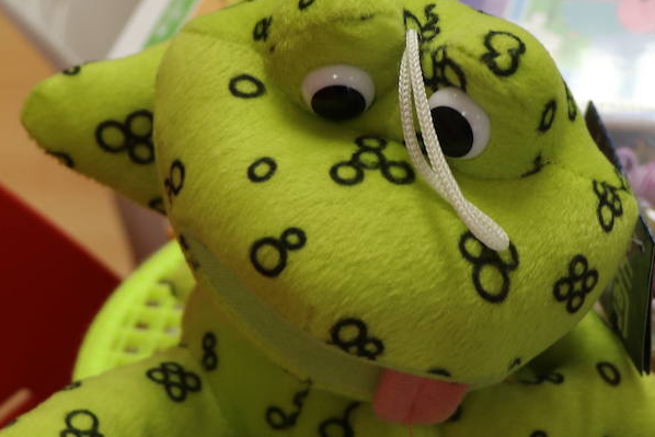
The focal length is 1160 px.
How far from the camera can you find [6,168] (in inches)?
63.6

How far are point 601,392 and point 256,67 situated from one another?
17cm

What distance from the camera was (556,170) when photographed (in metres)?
0.34

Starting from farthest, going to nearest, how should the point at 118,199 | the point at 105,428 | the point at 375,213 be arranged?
the point at 118,199, the point at 105,428, the point at 375,213

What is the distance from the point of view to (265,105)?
337 millimetres

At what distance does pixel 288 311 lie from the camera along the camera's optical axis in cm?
32

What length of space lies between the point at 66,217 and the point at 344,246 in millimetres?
1268

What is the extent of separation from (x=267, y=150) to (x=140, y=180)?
107 millimetres

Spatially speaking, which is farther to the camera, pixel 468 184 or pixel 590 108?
pixel 590 108

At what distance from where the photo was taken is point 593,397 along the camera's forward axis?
408 mm

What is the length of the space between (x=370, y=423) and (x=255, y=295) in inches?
3.4

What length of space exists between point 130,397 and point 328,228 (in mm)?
136

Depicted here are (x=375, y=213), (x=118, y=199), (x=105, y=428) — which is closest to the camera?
(x=375, y=213)

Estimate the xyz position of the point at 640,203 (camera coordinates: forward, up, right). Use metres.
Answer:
(0.49, 0.01, 0.13)

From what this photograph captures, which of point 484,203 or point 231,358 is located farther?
point 231,358

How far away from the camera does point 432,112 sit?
317mm

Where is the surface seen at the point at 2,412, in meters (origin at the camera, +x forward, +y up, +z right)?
(0.74, -0.12, -0.20)

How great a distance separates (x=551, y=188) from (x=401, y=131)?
5 cm

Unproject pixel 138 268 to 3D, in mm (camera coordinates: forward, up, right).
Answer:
(596, -25, -94)

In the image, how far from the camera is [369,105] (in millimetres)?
331

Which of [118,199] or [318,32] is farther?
[118,199]

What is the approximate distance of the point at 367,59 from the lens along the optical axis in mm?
325

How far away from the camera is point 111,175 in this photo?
42 cm
